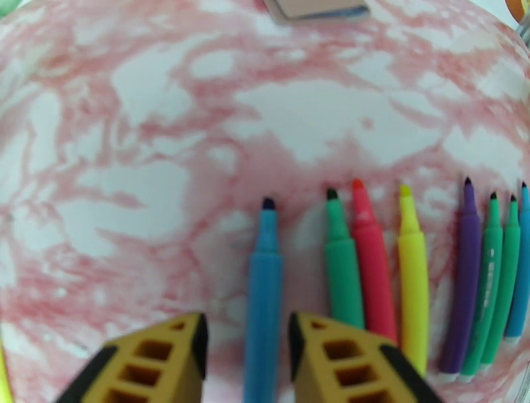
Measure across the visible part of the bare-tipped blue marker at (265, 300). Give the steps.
True size ≈ 1.5 cm
Endpoints: (247, 299), (281, 301)
Apparent size = √((281 − 247)² + (301 − 299)²) = 34 px
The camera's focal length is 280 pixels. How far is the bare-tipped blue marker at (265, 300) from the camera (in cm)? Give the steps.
Depth = focal length × true size ÷ apparent size = 280 × 1.5 ÷ 34 = 12.4 cm
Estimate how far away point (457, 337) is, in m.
0.10
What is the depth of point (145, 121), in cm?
15.3
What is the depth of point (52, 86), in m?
0.17
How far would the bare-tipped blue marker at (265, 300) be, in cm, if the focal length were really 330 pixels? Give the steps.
Depth = focal length × true size ÷ apparent size = 330 × 1.5 ÷ 34 = 14.6 cm
